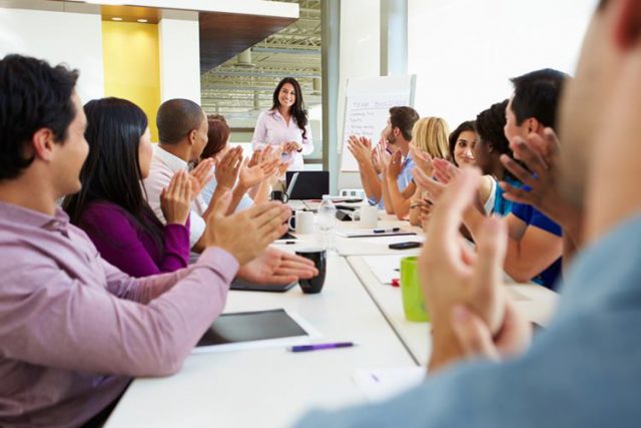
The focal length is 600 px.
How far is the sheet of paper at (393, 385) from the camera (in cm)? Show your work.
Endpoints: (353, 377), (425, 374)
True size: about 11.7 cm
Size in the image = sqrt((425 - 353)^2 + (377 - 374)^2) = 72 px
Distance from the camera = focal length * true size / size in the image = 600 * 11.7 / 72 = 97.5 cm
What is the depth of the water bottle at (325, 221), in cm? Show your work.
Endpoints: (325, 198), (328, 250)
True size: about 22.3 cm
Size in the image = sqrt((328 - 325)^2 + (250 - 198)^2) = 52 px
Distance from the camera = focal length * true size / size in the image = 600 * 22.3 / 52 = 257.3 cm
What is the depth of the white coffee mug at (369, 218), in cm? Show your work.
Endpoints: (368, 204), (368, 228)
True size: about 11.2 cm
Size in the image = 228 - 204 = 24 px
Distance from the camera = focal length * true size / size in the image = 600 * 11.2 / 24 = 280.0 cm
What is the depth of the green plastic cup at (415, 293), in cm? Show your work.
Endpoints: (406, 256), (418, 322)
True size: about 14.4 cm
Size in the image = sqrt((418 - 406)^2 + (322 - 256)^2) = 67 px
Distance from the camera = focal length * true size / size in the image = 600 * 14.4 / 67 = 129.0 cm
